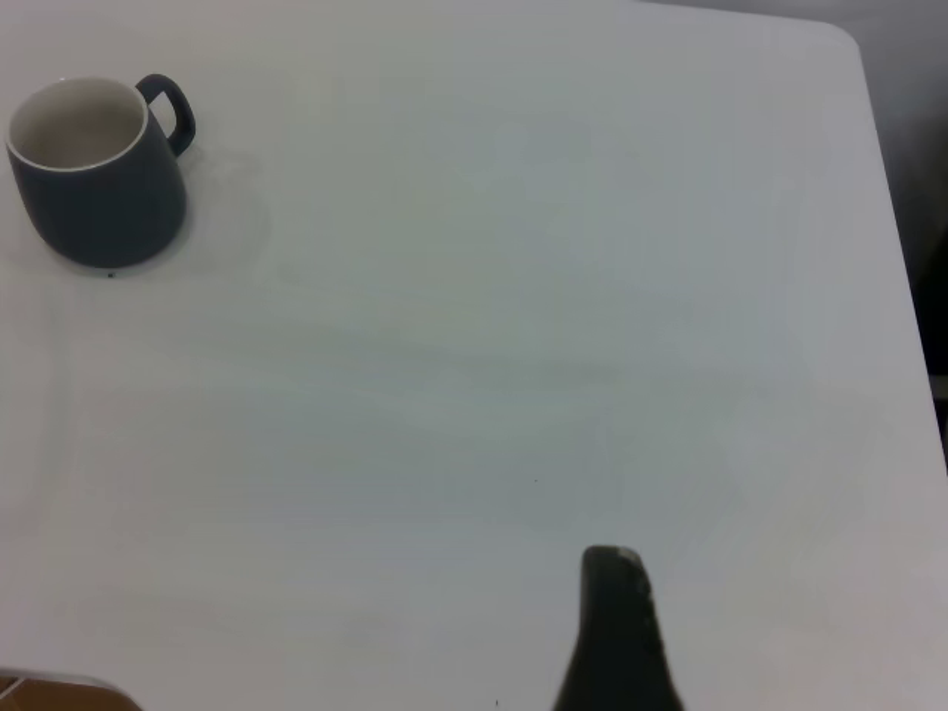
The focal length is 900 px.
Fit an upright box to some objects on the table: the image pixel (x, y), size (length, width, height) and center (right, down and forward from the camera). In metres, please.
1. dark blue mug: [97, 177], [0.117, 0.085, 0.094], [-0.228, -0.126, 0.572] m

